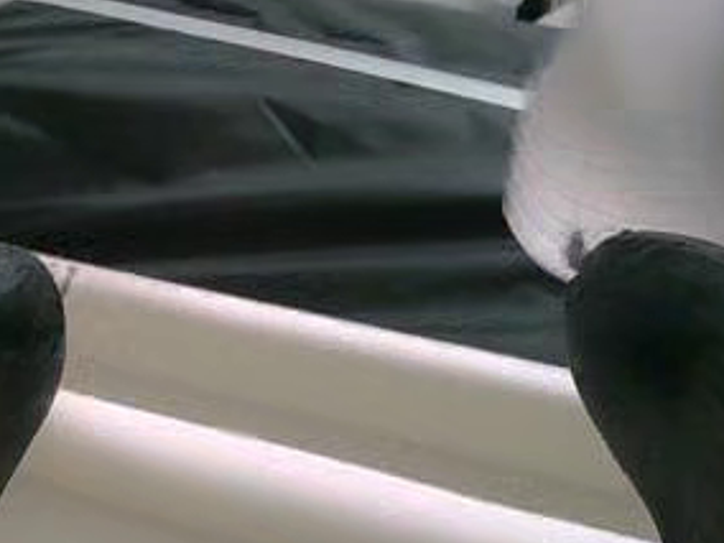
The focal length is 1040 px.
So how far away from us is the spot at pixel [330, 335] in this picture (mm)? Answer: Roughly 263 millimeters.
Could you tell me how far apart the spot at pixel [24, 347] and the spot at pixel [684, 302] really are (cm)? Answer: It comes to 5.3 centimeters.
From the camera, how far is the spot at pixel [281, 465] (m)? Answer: It's about 0.237 meters away.
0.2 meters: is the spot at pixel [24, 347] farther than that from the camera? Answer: Nope.
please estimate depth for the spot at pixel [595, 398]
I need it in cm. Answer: The spot at pixel [595, 398] sits about 10.1 centimeters away.
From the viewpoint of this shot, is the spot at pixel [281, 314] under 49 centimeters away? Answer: Yep.
